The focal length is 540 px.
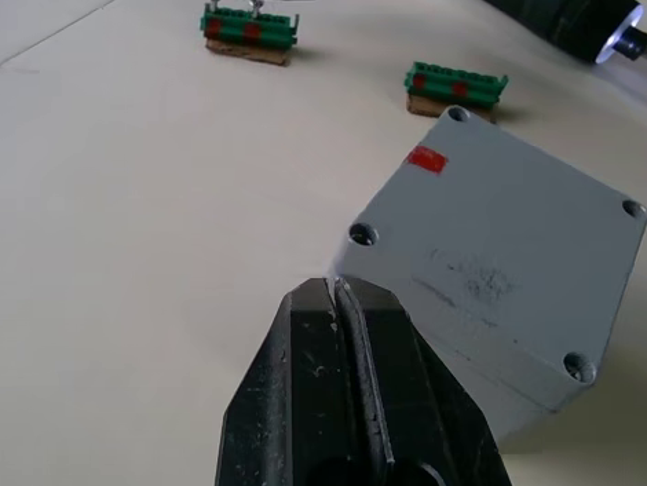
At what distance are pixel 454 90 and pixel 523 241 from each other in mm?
134

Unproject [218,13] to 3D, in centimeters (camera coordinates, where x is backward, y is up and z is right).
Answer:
(-26.7, 11.4, -5.3)

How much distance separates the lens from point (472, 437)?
0.064 m

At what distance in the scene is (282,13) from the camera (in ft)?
0.997

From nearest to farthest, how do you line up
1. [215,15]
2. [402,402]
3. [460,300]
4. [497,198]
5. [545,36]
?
[402,402]
[460,300]
[497,198]
[215,15]
[545,36]

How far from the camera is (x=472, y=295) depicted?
142mm

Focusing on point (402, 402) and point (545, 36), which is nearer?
point (402, 402)

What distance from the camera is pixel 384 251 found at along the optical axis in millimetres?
145

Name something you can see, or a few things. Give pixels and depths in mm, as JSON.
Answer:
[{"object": "screwdriver", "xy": [554, 2], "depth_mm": 310}]

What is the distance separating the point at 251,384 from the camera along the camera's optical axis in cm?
6.8

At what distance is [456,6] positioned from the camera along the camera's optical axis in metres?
0.340

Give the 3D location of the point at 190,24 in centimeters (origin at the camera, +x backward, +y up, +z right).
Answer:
(-28.5, 11.6, -7.1)

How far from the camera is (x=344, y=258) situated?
0.147 metres

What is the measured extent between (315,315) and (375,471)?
0.91 inches

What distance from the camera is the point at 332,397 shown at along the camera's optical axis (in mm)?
64

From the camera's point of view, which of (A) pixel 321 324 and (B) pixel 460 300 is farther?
(B) pixel 460 300

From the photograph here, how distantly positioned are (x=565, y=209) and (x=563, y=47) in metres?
0.195

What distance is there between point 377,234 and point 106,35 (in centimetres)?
20.2
